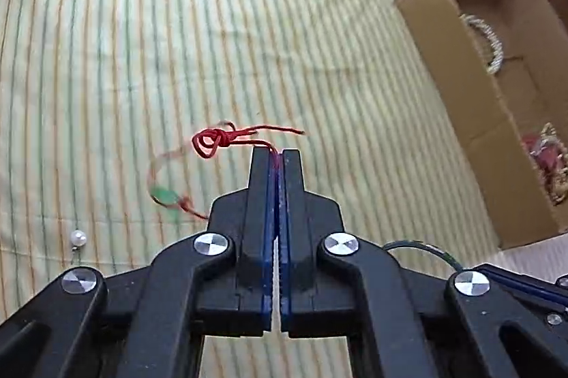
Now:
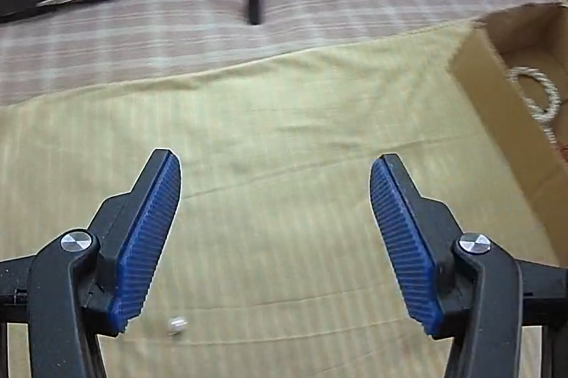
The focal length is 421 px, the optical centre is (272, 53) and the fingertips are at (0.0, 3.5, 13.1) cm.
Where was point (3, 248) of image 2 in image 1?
out of view
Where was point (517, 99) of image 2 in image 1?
[467, 42]
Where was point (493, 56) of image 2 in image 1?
out of view
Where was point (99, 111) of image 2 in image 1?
out of view
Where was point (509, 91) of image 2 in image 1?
[458, 33]
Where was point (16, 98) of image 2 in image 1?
out of view
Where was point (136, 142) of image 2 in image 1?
[53, 28]
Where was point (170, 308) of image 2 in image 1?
[72, 218]
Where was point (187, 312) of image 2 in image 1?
[89, 225]
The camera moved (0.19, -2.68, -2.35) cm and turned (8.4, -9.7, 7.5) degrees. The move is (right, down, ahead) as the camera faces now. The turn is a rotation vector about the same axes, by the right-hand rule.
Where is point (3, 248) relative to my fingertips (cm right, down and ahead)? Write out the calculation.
Match in image 1: out of view, so can't triangulate
Estimated depth ≈ 21.4 cm
Right of the camera ≈ -17.8 cm
Down from the camera ≈ 12.9 cm
From the fingertips = (right, down, depth) − fingertips = (-17.8, 12.9, 21.4) − (0.0, 3.5, 13.1) = (-17.8, 9.4, 8.3) cm
Between the fingers? no
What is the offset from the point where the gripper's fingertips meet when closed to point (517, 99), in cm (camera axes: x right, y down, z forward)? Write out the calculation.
Match in image 1: (467, 42)
Lens distortion: too large to triangulate
Estimated depth ≈ 29.3 cm
Right of the camera ≈ 19.5 cm
Down from the camera ≈ 3.7 cm
From the fingertips = (right, down, depth) − fingertips = (19.5, 3.7, 29.3) − (0.0, 3.5, 13.1) = (19.5, 0.2, 16.2) cm
Between the fingers? no
